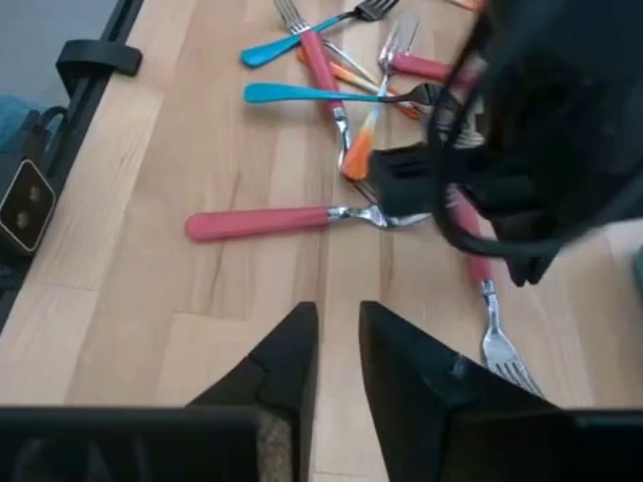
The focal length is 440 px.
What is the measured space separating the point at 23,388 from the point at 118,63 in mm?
239

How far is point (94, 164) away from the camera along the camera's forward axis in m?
0.289

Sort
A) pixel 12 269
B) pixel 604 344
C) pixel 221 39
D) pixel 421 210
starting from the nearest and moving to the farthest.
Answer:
pixel 421 210
pixel 12 269
pixel 604 344
pixel 221 39

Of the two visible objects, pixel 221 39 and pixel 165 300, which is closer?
pixel 165 300

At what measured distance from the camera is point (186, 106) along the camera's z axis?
0.328 m

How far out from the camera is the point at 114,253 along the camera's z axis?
0.263 metres

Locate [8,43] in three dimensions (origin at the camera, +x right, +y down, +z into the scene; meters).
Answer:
(-1.004, -0.634, 1.318)

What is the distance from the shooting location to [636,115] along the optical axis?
0.523 feet

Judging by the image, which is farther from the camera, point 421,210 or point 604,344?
point 604,344

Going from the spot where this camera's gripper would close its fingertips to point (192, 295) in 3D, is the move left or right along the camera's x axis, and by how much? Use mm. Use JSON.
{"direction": "left", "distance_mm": 84}

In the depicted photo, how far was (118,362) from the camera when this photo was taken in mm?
235

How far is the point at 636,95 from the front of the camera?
0.532 feet

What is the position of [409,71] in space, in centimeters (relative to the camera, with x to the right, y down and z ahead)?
(7.7, -15.1, 39.2)

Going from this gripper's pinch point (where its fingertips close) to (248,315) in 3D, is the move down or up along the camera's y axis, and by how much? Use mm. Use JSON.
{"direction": "down", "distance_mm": 27}

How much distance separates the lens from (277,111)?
34.4 cm

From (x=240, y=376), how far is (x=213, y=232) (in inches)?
8.80

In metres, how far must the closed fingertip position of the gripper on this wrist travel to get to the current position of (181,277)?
0.182

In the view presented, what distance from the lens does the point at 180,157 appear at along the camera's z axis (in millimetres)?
306

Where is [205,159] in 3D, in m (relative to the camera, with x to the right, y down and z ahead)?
(-0.085, -0.059, 0.310)

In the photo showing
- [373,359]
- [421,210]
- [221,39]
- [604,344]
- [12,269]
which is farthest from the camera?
[221,39]

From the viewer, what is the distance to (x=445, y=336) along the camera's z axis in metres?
0.288

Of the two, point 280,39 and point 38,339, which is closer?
point 38,339

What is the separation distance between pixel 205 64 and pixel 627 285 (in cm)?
37.3

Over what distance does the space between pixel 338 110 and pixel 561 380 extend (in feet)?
0.817

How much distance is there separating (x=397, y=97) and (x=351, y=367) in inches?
8.81

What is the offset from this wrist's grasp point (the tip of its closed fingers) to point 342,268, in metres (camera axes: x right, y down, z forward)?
(0.009, 0.000, 0.185)

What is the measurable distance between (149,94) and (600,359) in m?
0.377
